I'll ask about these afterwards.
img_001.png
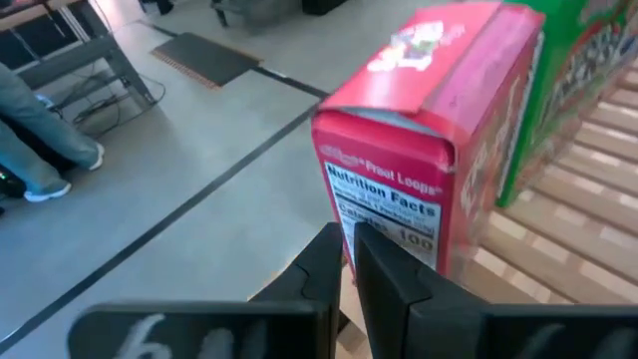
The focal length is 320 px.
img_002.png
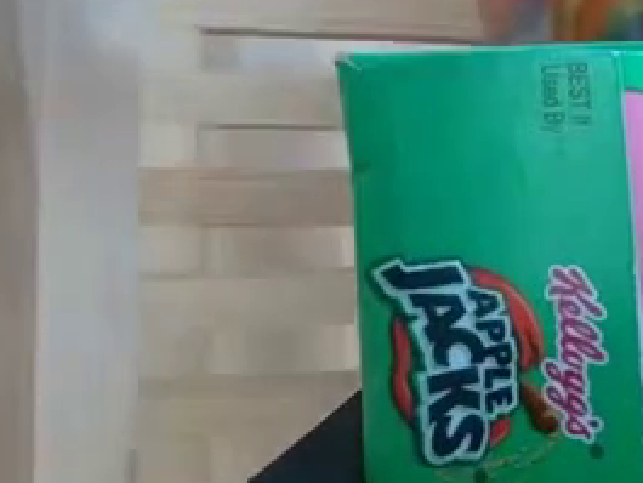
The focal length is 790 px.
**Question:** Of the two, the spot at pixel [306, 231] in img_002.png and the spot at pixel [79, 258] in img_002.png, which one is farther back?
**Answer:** spot at pixel [79, 258] in img_002.png

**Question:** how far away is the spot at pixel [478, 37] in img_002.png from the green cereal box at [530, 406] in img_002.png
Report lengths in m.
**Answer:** 0.2

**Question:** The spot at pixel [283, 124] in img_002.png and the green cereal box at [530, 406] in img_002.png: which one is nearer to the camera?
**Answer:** green cereal box at [530, 406] in img_002.png

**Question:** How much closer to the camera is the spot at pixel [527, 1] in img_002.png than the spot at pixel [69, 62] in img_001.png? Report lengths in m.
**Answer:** 2.1

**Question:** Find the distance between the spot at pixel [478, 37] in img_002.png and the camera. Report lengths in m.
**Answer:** 0.2

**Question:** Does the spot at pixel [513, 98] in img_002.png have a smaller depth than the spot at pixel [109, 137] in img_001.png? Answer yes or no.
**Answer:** Yes

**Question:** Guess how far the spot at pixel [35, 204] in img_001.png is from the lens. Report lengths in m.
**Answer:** 2.0

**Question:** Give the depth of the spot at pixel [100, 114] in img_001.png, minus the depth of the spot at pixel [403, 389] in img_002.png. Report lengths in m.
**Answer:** 2.6

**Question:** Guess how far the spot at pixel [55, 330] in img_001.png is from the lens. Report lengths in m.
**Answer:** 1.4

